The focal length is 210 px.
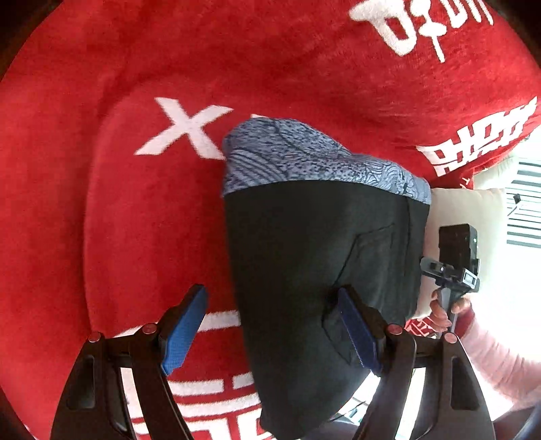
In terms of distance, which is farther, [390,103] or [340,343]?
[390,103]

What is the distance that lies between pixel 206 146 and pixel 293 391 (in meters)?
0.177

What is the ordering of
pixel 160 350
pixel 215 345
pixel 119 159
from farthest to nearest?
pixel 215 345
pixel 119 159
pixel 160 350

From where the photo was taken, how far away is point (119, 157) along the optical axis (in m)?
0.108

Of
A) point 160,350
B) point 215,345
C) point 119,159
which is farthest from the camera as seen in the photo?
point 215,345

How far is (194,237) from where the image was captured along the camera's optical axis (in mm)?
133

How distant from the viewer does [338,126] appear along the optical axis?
0.202 meters

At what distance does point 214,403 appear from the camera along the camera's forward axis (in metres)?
0.127

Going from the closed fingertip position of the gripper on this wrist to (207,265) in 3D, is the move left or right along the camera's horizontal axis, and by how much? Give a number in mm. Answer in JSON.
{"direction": "left", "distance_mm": 44}

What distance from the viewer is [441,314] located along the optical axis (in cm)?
23.3

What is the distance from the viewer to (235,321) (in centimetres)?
14.4

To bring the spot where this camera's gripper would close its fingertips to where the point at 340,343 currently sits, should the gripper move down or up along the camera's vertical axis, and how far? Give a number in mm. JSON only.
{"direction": "down", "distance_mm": 38}

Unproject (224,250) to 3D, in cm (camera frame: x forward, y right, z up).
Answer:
(14.3, -3.3, -1.4)

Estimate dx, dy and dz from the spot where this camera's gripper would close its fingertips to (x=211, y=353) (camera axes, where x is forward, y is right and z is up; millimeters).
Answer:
(2, -45, -58)

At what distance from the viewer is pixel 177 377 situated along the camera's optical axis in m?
0.119

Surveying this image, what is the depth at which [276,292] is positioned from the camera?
11.0cm

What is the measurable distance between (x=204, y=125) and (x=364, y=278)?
15.8 centimetres

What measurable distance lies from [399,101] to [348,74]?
0.205ft

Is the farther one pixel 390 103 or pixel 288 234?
pixel 390 103

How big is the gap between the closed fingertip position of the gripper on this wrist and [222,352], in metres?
0.071

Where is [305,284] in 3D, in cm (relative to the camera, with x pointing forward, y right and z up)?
(11.1, 1.9, -3.0)

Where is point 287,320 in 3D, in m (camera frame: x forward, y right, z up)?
(0.108, 0.009, -0.050)

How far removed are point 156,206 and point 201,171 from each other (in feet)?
0.128

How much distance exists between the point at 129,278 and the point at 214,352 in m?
0.083

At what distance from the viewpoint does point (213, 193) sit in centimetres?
13.9

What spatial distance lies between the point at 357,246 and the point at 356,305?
0.046 m

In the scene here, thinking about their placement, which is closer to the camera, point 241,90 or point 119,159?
point 119,159
